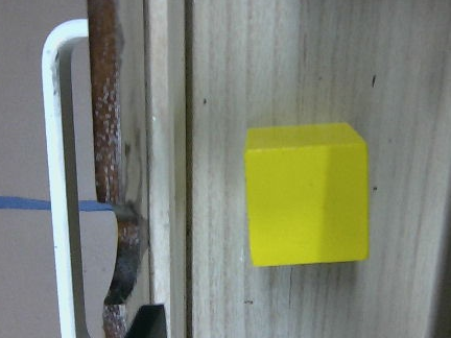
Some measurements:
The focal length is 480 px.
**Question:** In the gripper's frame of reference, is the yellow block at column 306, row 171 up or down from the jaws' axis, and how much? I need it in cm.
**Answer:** 4.1 centimetres up.

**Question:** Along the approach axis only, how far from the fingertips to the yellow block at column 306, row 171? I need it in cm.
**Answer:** Approx. 3.6 centimetres.

